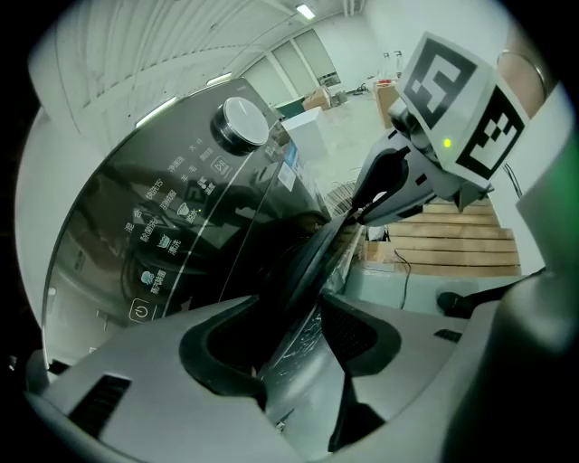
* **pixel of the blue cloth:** not in the image
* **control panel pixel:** (172, 227)
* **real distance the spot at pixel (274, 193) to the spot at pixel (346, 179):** 172.7 cm
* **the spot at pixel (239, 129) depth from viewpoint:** 11.2 cm
